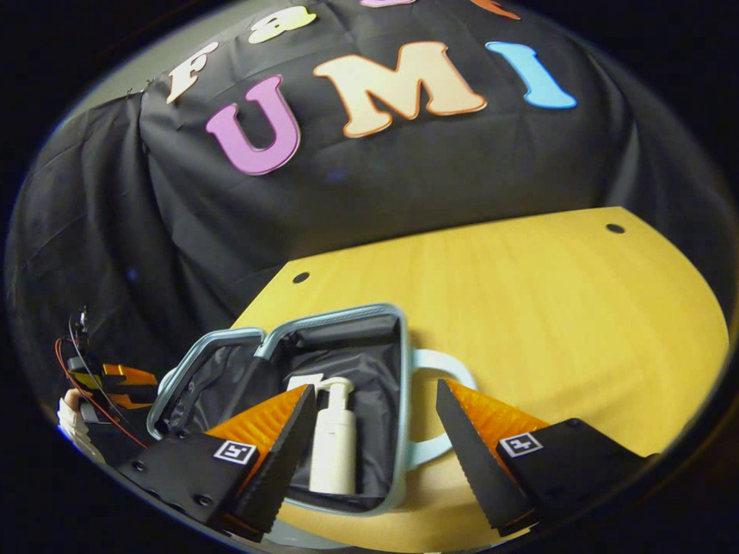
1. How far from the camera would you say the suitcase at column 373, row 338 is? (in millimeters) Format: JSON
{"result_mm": 356}
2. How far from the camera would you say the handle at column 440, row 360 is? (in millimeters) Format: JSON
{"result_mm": 268}
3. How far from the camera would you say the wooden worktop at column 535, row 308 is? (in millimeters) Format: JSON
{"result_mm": 328}
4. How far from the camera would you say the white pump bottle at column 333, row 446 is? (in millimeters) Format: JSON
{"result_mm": 196}
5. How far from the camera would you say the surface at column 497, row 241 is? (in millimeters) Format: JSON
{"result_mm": 527}
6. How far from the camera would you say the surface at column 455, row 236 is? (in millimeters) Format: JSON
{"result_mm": 614}
